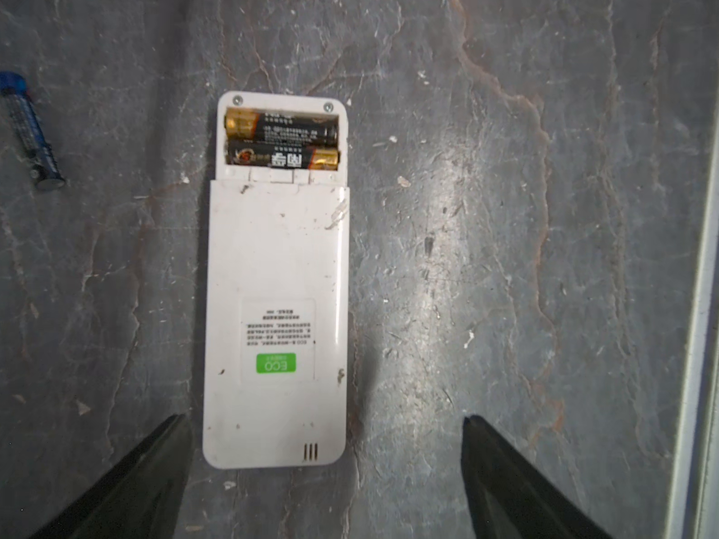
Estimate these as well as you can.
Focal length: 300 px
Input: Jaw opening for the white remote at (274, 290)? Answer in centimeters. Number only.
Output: 5
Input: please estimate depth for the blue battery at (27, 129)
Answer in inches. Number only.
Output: 5
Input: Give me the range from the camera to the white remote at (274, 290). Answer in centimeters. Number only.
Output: 12
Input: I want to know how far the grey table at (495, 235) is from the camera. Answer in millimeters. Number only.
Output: 145
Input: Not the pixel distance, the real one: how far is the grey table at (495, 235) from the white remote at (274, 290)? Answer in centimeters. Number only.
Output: 11
